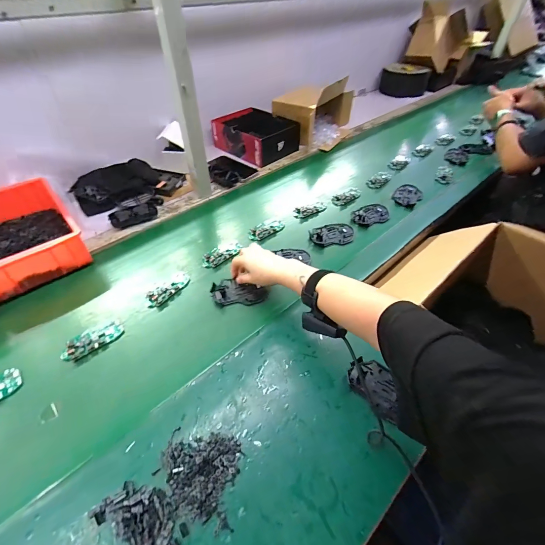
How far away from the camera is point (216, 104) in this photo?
138.4 centimetres

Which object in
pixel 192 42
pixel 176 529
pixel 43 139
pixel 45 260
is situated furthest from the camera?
pixel 192 42

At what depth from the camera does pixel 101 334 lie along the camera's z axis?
20.77 inches

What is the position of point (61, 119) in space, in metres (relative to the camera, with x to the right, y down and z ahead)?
(-0.546, -0.395, 0.774)

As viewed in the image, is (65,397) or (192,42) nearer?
(65,397)

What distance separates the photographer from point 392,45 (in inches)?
54.55

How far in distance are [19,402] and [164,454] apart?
0.810 feet

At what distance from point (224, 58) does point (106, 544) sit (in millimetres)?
1514

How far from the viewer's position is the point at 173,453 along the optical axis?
404mm

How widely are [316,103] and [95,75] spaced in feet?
2.051

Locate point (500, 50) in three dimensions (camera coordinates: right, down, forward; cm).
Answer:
(117.6, -114.5, 154.2)

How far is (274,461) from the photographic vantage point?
40.8 centimetres

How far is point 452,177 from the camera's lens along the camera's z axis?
2.925ft

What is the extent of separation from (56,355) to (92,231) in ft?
1.099

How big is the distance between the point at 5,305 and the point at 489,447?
76.1 cm

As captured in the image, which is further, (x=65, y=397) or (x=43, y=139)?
(x=43, y=139)

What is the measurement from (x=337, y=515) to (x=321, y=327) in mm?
238

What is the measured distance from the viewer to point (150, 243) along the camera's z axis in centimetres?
71.8

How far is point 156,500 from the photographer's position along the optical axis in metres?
0.368

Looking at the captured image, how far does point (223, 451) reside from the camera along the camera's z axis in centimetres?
40.9

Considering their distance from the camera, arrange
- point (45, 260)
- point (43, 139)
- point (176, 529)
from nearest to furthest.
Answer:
1. point (176, 529)
2. point (45, 260)
3. point (43, 139)

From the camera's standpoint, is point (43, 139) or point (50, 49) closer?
point (50, 49)

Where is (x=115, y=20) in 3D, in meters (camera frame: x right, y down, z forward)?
(-0.374, -0.599, 0.711)
